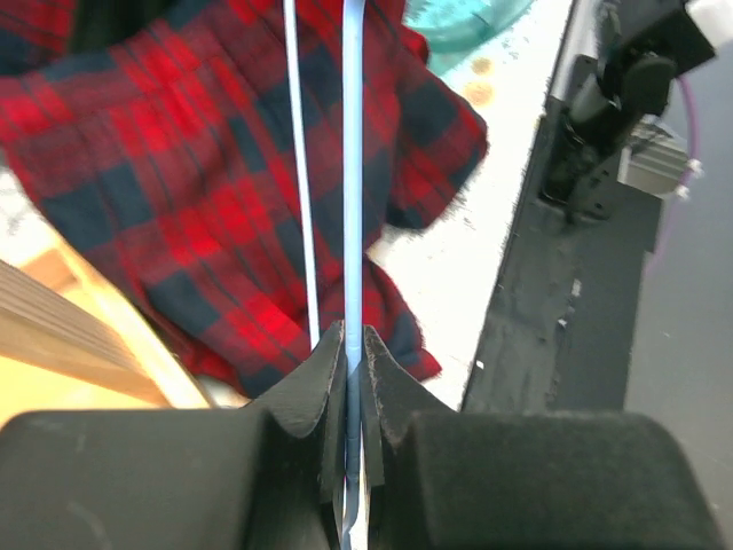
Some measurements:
**Please give distance of the spot at pixel x=715, y=100 from the spot at pixel x=227, y=276. [centimetres] Round it.**
About 55 cm.

**What's the camera's distance to the spot at pixel x=561, y=369? [centimetres] Round it.**
About 36 cm.

**Of the spot at pixel x=517, y=254 and the spot at pixel x=715, y=100, which sits deeper in the scene?**
The spot at pixel x=715, y=100.

**Is the spot at pixel x=227, y=276 further back in the scene than the spot at pixel x=540, y=57?**
No.

**In this picture, how far from the camera is the spot at pixel x=466, y=382? [centimetres] Round it.**
About 35 cm.

